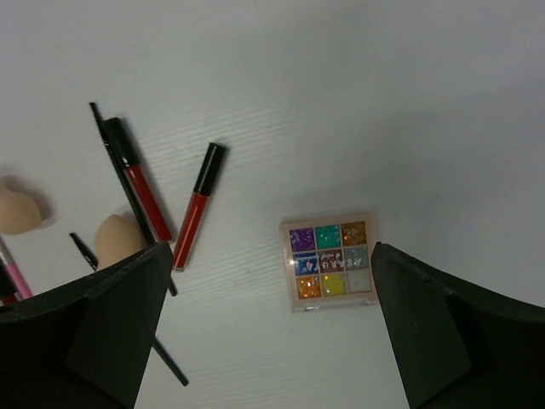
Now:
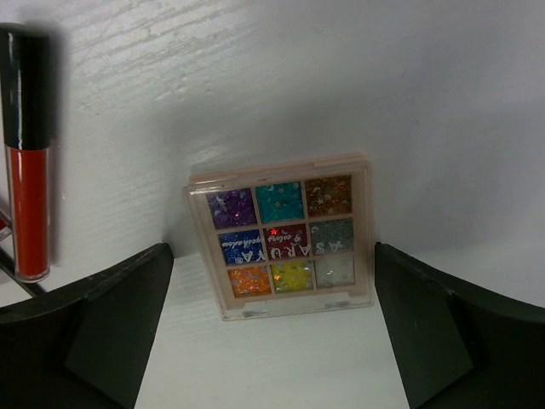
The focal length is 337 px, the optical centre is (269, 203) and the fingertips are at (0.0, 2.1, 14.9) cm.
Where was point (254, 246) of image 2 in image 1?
[312, 262]
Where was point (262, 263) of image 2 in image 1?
[316, 274]
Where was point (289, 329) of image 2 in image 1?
[331, 320]
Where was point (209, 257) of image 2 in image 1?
[287, 269]
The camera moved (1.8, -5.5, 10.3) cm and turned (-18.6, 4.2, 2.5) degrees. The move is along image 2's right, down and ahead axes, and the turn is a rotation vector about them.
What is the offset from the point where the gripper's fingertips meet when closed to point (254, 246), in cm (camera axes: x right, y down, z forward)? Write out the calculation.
In image 1: (312, 262)
Lens distortion: small
Corrected for the turn = (312, 262) rotated by (18.6, -4.2, -2.5) degrees = (287, 150)
Disparity in y = 150 - 246 = -96 px
Pixels from centre = 150 - 203 = -53 px
Depth = (focal length * move down - pixels from centre * move ahead) / disparity = (337 * (-5.5) - (-53) * 10.3) / (-96) = (-1853.5 - (-545.9)) / (-96) = -1307.6 / (-96) = 13.6 cm
Right of the camera = (x - centre x) * depth / focal length = (254 - 269) * 13.6 / 337 = -0.6 cm
Down from the camera = (y - centre y) * depth / focal length = (246 - 203) * 13.6 / 337 = 1.7 cm
From the fingertips = (right, down, depth) - fingertips = (-0.6, 1.7, 13.6) - (0.0, 2.1, 14.9) = (-0.6, -0.4, -1.3) cm
Between the fingers? maybe
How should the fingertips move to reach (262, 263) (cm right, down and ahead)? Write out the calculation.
In image 1: (316, 274)
Lens distortion: small
Corrected for the turn = (316, 274) rotated by (18.6, -4.2, -2.5) degrees = (291, 162)
Disparity in y = 162 - 263 = -101 px
Pixels from centre = 162 - 203 = -41 px
Depth = (focal length * move down - pixels from centre * move ahead) / disparity = (337 * (-5.5) - (-41) * 10.3) / (-101) = (-1853.5 - (-422.3)) / (-101) = -1431.2 / (-101) = 14.2 cm
Right of the camera = (x - centre x) * depth / focal length = (262 - 269) * 14.2 / 337 = -0.3 cm
Down from the camera = (y - centre y) * depth / focal length = (263 - 203) * 14.2 / 337 = 2.5 cm
From the fingertips = (right, down, depth) - fingertips = (-0.3, 2.5, 14.2) - (0.0, 2.1, 14.9) = (-0.3, 0.4, -0.7) cm
Between the fingers? yes
